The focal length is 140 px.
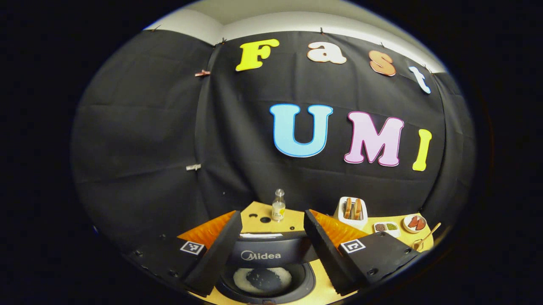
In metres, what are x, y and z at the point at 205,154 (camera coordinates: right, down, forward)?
(-0.444, -0.002, 0.826)

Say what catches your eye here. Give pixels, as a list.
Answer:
- pot [265, 279]

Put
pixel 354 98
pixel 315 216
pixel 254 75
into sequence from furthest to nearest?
1. pixel 254 75
2. pixel 354 98
3. pixel 315 216

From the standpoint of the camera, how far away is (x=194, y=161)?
798mm

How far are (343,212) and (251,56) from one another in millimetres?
1107

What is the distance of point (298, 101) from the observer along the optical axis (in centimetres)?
66.0

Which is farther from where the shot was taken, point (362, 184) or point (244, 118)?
point (244, 118)

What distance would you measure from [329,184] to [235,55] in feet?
3.797

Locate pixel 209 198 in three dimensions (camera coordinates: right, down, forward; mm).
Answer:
(-443, 351, 836)

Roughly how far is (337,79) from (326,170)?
56.5cm

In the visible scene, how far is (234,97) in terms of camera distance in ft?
2.480

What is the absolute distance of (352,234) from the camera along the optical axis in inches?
2.91

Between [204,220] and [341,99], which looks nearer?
[341,99]

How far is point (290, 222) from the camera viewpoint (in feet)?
1.915

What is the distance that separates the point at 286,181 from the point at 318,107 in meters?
0.477

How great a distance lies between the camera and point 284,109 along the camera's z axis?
687 millimetres

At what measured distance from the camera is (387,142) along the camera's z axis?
52.5cm

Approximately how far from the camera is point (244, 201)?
81.7 cm
